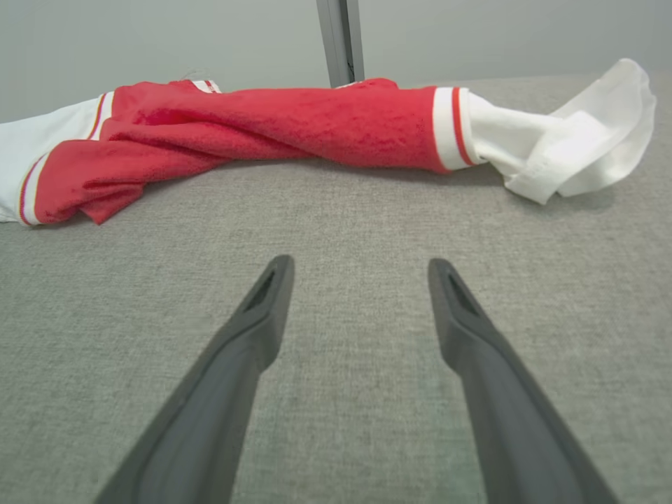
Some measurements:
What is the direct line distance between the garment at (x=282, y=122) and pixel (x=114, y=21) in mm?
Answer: 615 mm
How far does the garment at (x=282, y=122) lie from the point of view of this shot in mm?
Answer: 199 mm
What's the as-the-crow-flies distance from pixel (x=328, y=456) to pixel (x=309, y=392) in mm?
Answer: 21 mm
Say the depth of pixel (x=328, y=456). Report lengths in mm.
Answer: 106 mm
